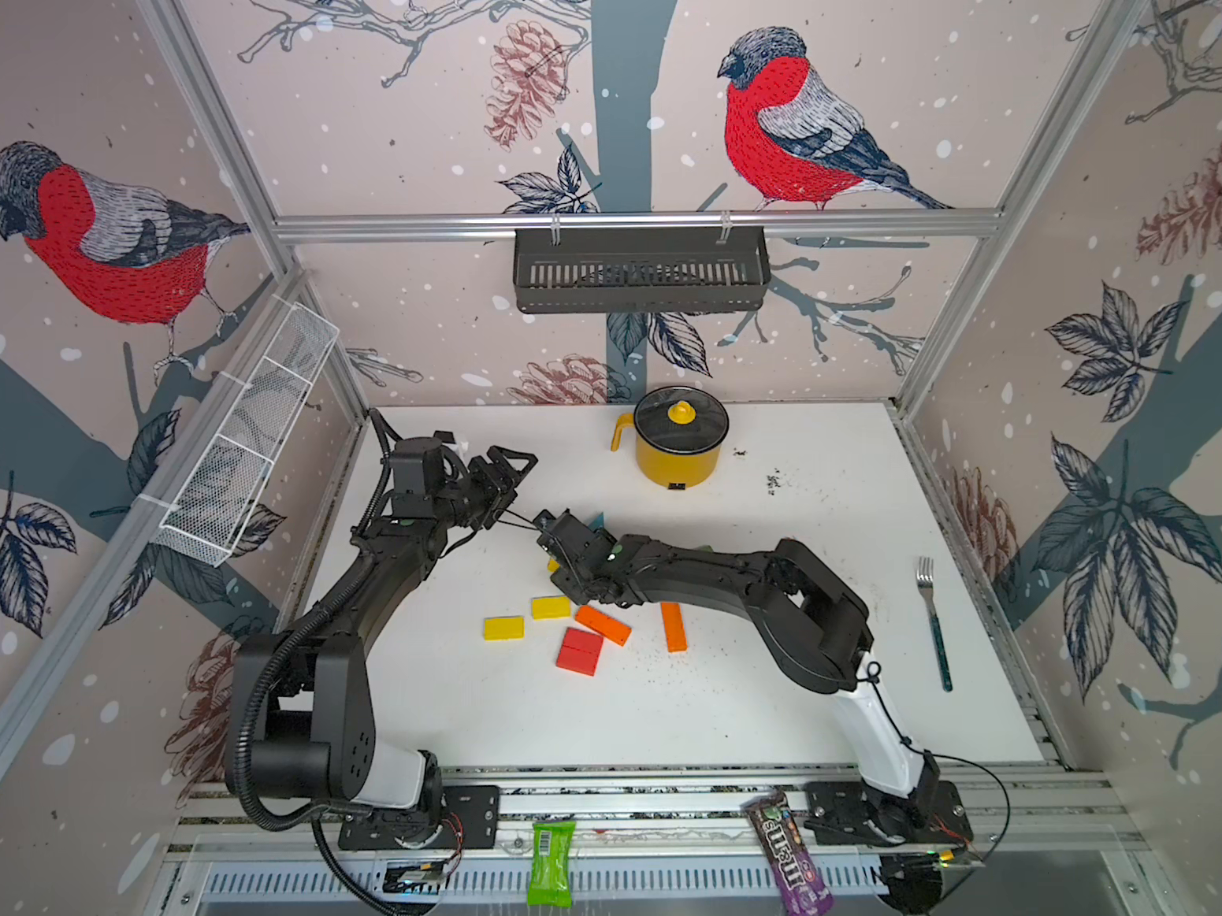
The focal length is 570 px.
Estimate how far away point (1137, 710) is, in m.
0.713
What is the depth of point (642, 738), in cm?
81.7
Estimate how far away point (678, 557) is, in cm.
66.3
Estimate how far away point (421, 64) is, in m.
0.797
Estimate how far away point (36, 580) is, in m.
0.580
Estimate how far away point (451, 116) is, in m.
0.865
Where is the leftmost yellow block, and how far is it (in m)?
(504, 628), 0.920 m
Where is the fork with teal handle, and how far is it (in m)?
(925, 565), 0.962 m
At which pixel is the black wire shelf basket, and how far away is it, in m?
(601, 269), 1.075 m
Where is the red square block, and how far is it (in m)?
(580, 650), 0.907 m
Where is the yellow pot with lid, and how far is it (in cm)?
(678, 435), 104.4 cm
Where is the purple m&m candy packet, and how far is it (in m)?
(806, 896), 0.682 m
